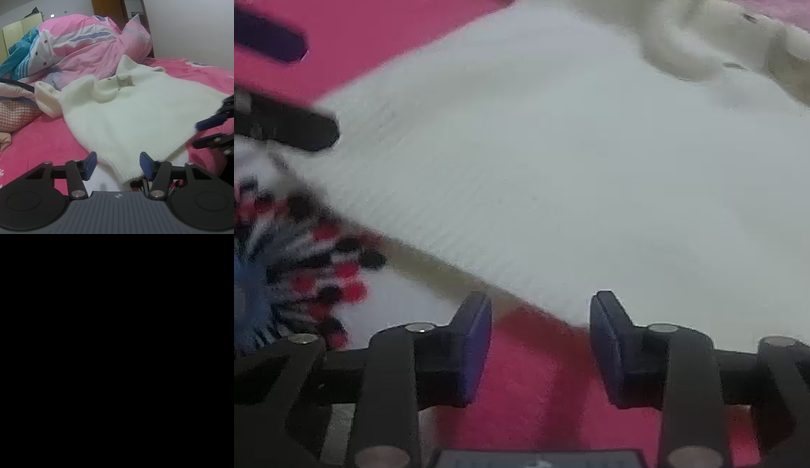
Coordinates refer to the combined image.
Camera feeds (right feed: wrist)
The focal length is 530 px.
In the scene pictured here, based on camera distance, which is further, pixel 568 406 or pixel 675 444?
pixel 568 406

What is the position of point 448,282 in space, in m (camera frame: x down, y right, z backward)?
(0.020, -0.030, -0.212)

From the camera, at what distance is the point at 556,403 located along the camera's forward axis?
0.598ft

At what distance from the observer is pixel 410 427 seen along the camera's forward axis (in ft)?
0.217

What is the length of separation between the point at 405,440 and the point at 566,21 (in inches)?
16.21

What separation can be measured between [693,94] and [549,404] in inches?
11.01

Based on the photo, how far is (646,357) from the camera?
0.093 meters

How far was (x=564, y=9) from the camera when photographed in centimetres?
43.4

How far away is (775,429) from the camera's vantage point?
70 mm

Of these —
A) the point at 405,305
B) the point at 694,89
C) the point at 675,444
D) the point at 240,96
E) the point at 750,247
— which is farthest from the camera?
the point at 694,89

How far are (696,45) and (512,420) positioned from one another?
1.080 ft

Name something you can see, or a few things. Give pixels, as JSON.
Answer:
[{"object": "sweater", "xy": [636, 169]}]

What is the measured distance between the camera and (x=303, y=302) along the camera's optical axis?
0.203m

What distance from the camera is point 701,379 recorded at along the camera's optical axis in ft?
0.250

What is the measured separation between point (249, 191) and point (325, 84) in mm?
150

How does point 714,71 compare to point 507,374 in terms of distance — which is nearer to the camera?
point 507,374

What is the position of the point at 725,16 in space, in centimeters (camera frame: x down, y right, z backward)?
(-18.4, 17.3, -40.1)

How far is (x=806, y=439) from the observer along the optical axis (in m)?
0.057
